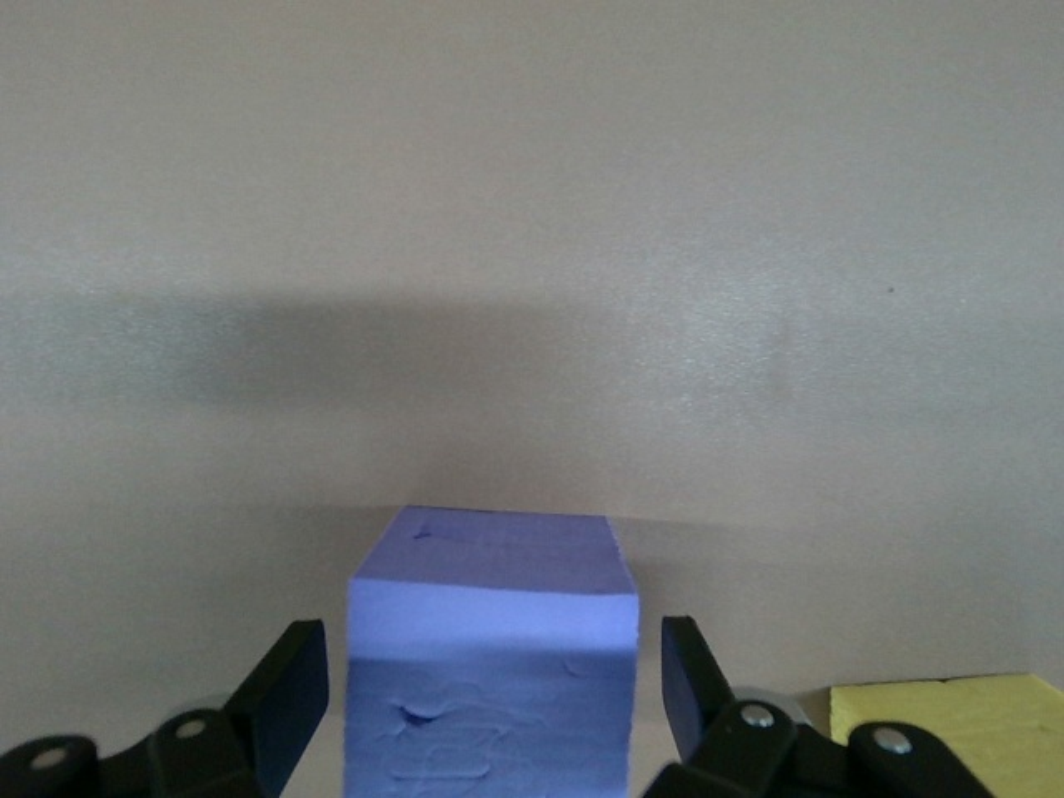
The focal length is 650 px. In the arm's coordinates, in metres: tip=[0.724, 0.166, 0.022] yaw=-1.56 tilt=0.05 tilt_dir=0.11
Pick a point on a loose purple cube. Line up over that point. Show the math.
Loose purple cube: pixel (494, 574)
Going straight down, the gripper lands at: (493, 635)
Offset right in the picture ≈ 0.003 m
Offset up in the picture ≈ 0.025 m
Picture right, in the arm's axes = (cos(yaw), sin(yaw)) = (cos(-1.56), sin(-1.56)) = (0.011, -1.000)
Picture up, in the arm's axes = (-sin(yaw), cos(yaw)) = (1.000, 0.011)
Move = offset right × picture right + offset up × picture up = 0.003 × (0.011, -1.000) + 0.025 × (1.000, 0.011) = (0.025, -0.003) m
Target = tip + move = (0.724, 0.166) + (0.025, -0.003) = (0.749, 0.163) m
Length of the move = √(0.025² + (-0.003)²) = 0.025 m
Already lined up (within 0.02 m)? 0.025 ≥ 0.02, so no
